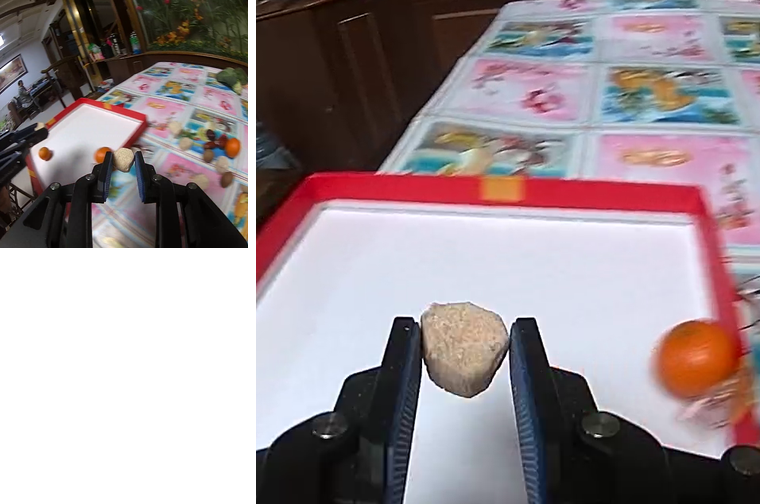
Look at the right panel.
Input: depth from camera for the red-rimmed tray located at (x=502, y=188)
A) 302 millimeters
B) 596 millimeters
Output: A
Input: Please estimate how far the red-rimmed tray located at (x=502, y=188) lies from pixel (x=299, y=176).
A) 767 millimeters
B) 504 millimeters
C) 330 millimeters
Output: A
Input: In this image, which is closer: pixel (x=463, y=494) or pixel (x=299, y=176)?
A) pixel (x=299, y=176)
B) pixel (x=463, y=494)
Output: B
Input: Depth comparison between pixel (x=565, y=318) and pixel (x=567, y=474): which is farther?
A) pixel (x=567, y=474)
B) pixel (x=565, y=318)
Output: B
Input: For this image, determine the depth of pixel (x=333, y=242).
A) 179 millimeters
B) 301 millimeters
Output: B
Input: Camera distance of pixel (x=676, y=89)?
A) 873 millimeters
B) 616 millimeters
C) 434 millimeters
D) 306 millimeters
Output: C
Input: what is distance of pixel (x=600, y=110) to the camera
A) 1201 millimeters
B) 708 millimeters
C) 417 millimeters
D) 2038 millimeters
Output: C
